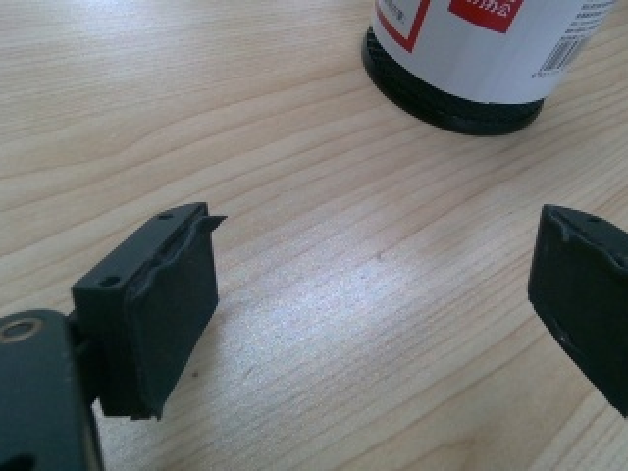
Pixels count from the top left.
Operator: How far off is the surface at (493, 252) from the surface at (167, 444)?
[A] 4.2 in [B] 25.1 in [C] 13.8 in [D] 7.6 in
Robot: A
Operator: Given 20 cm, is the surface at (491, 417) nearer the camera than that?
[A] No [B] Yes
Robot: B
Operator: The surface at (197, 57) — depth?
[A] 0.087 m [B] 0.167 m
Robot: B
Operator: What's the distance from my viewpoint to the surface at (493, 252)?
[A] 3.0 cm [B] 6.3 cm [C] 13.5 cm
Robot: C
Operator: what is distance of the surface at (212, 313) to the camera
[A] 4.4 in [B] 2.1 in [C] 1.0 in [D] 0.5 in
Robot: A
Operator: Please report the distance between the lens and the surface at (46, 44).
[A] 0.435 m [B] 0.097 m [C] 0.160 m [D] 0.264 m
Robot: C
